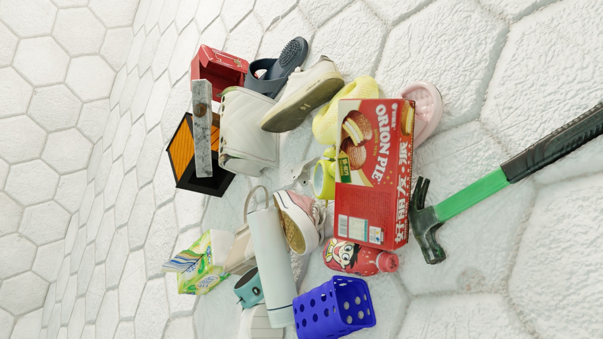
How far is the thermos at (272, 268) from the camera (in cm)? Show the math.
Edge pixels: (261, 209), (287, 326)
Real size across the line of sight ≈ 23.9 cm
Size in pixels = √((287 − 261)² + (326 − 209)²) = 120 px
Focal length ≈ 430 px
Distance from the camera = focal length × real size ÷ size in pixels = 430 × 23.9 ÷ 120 = 85.6 cm
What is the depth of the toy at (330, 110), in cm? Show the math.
Edge pixels: (373, 78), (315, 139)
Real size across the line of sight ≈ 16.6 cm
Size in pixels = √((373 − 315)² + (139 − 78)²) = 84 px
Distance from the camera = focal length × real size ÷ size in pixels = 430 × 16.6 ÷ 84 = 85.0 cm
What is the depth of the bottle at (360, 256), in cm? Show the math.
Edge pixels: (322, 251), (397, 268)
Real size across the line of sight ≈ 13.1 cm
Size in pixels = √((397 − 322)² + (268 − 251)²) = 77 px
Distance from the camera = focal length × real size ÷ size in pixels = 430 × 13.1 ÷ 77 = 73.2 cm
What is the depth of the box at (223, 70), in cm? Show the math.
Edge pixels: (191, 66), (243, 85)
Real size across the line of sight ≈ 16.0 cm
Size in pixels = √((243 − 191)² + (85 − 66)²) = 55 px
Distance from the camera = focal length × real size ÷ size in pixels = 430 × 16.0 ÷ 55 = 125.1 cm
